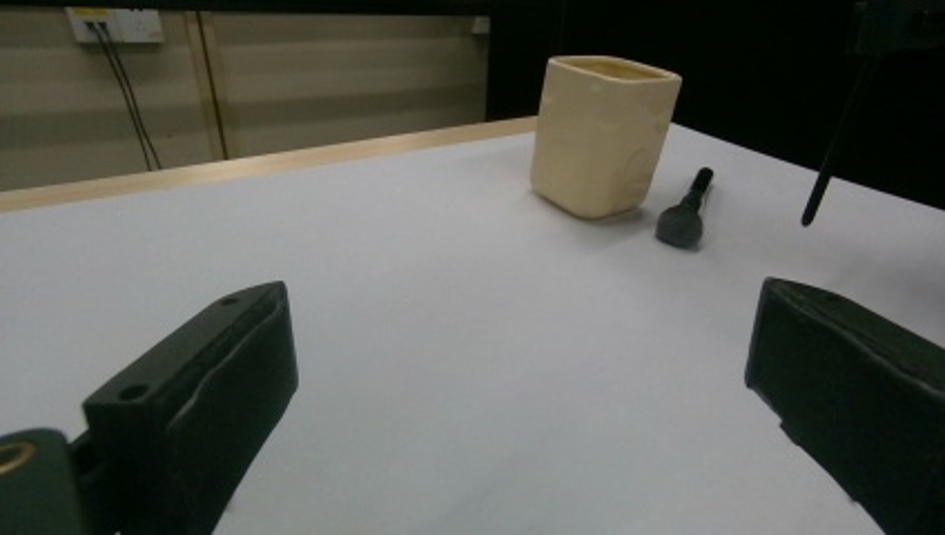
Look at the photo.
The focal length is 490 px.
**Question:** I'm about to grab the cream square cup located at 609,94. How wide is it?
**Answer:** 0.096 m wide.

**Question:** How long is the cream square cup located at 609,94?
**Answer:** Approximately 0.134 m.

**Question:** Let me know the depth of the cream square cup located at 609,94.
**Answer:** The cream square cup located at 609,94 sits about 0.327 m away.

